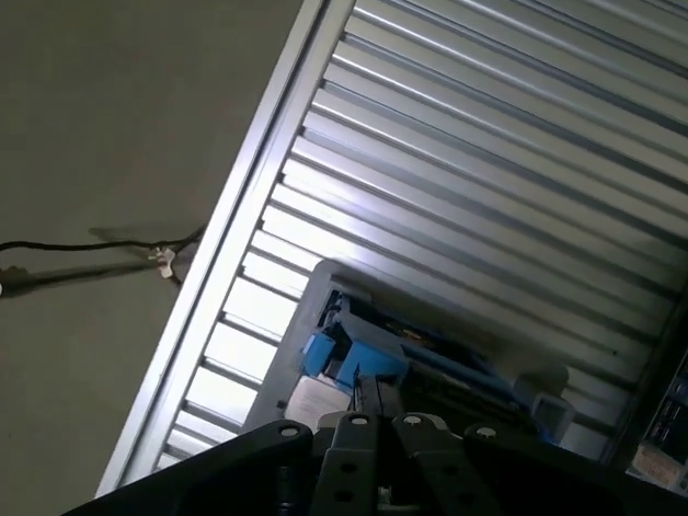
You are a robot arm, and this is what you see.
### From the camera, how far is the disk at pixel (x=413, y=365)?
Approx. 19.7 cm.

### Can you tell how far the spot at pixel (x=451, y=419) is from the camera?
Approx. 18.6 cm.

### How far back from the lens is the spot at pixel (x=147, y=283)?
Approx. 114.2 cm.

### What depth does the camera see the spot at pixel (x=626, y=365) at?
Approx. 33.9 cm.

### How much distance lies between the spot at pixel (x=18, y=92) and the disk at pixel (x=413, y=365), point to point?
Approx. 136.7 cm.

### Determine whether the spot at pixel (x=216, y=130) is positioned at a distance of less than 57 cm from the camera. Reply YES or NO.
NO.

